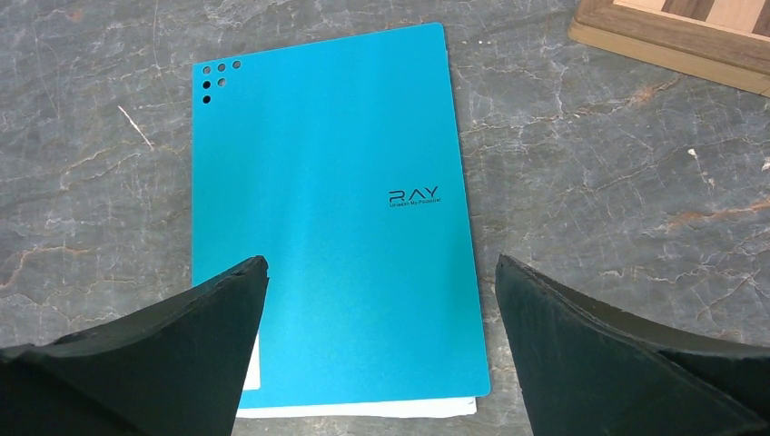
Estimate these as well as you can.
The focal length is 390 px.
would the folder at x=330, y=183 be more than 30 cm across No.
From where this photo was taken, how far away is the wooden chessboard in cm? Looks like 27.8 cm.
